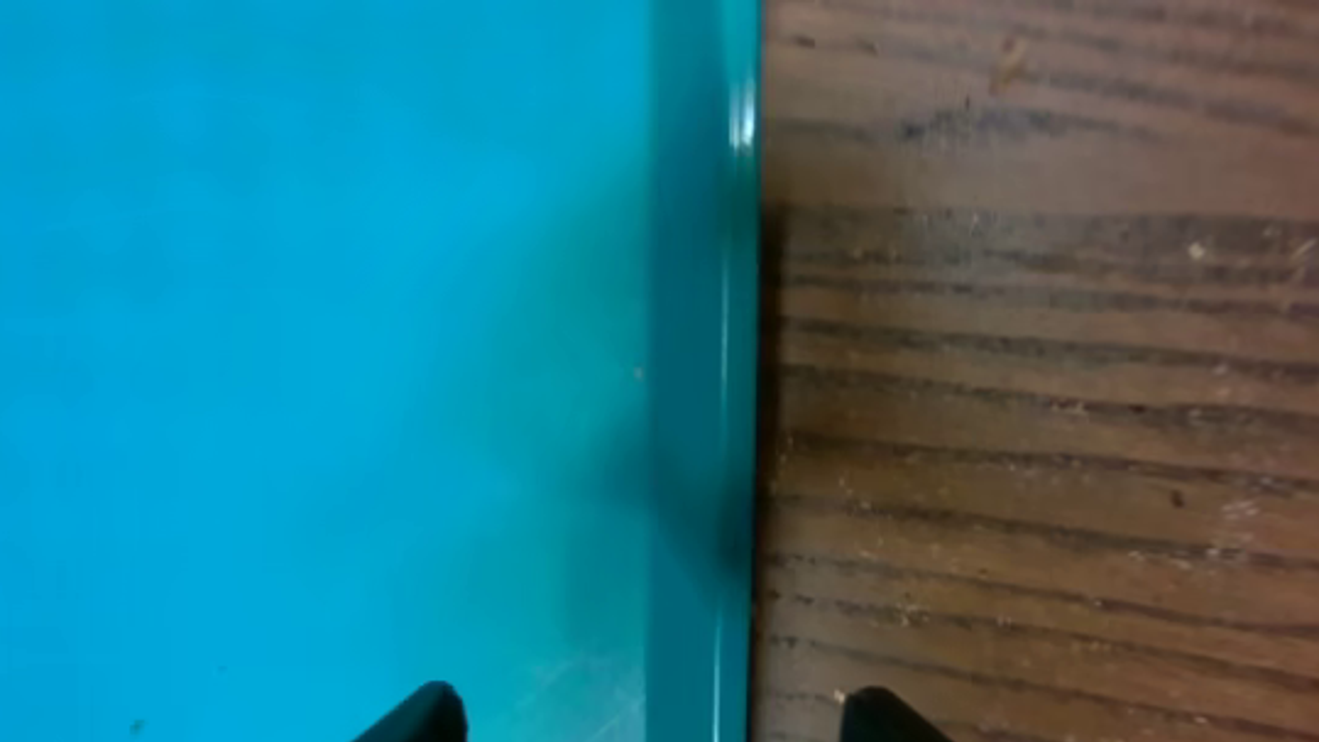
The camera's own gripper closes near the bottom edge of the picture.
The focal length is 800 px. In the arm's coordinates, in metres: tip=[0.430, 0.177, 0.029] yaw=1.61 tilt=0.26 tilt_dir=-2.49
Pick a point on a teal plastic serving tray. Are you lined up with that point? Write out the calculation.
Teal plastic serving tray: at (319, 246)
Going straight down, the gripper lands at: (683, 610)
Error right in the picture ≈ -0.059 m
Error up in the picture ≈ 0.056 m
Picture right, in the arm's axes = (cos(yaw), sin(yaw)) = (cos(1.61), sin(1.61)) = (-0.039, 0.999)
Picture up, in the arm's axes = (-sin(yaw), cos(yaw)) = (-0.999, -0.039)
Move = error right · picture right + error up · picture up = -0.059 · (-0.039, 0.999) + 0.056 · (-0.999, -0.039) = (-0.054, -0.061) m
New position = tip + move = (0.430, 0.177) + (-0.054, -0.061) = (0.376, 0.116) m
Distance to move = √((-0.054)² + (-0.061)²) = 0.081 m
Lined up (within 0.02 m)? 0.081 ≥ 0.02, so no
